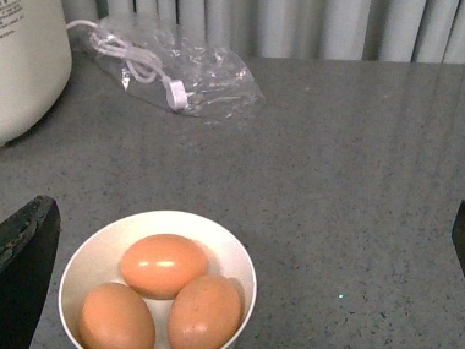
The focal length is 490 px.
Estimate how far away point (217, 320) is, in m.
0.28
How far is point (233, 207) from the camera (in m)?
0.42
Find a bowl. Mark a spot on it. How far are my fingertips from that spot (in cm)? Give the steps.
Where the fingertips would meet: at (247, 212), depth ≈ 10.0 cm
Bowl: at (92, 267), depth ≈ 31.9 cm
Ahead = object depth - fingertip depth = 31.9 - 10.0 = 21.9 cm
Right of the fingertips ≈ -8.4 cm
Down from the fingertips ≈ 8.6 cm
Straight-line distance = √(ahead² + right² + down²) = √(21.9² + (-8.4)² + 8.6²) = 25.0 cm
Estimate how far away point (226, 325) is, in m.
0.28
